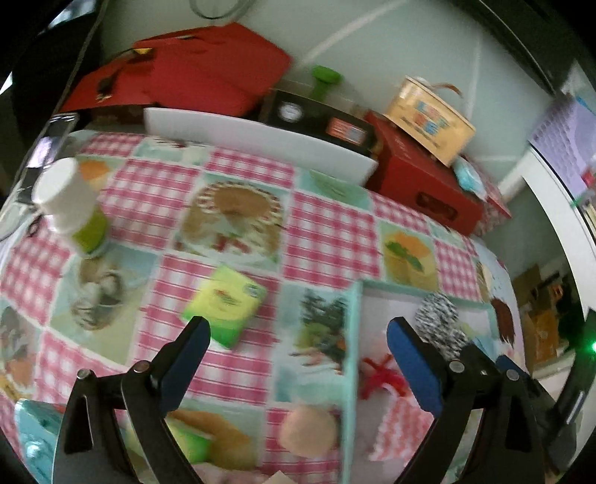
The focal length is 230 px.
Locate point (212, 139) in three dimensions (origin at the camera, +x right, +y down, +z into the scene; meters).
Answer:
(-0.135, -0.189, 0.316)

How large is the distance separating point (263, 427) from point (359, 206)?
0.969 ft

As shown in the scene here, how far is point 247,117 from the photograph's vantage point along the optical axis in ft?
1.000

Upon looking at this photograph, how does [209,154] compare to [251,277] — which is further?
[209,154]

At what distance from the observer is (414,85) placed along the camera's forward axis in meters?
0.362

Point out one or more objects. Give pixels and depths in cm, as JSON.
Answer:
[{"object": "tray", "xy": [352, 335], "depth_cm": 19.4}, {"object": "worktop", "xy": [327, 238], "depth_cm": 27.2}]

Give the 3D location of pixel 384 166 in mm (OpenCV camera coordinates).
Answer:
(169, -174, 397)

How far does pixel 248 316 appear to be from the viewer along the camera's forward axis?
17.6 cm

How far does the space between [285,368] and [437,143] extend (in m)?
0.547

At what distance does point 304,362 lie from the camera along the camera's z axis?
193mm

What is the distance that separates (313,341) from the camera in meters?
0.205

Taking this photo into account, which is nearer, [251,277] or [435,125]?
[251,277]

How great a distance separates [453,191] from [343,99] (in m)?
0.368

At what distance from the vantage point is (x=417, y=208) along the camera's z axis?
0.437 meters

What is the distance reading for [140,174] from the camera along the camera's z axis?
0.232 meters

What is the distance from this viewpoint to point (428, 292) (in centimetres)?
24.0

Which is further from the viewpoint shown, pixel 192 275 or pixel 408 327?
pixel 192 275

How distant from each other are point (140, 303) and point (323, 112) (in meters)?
0.343
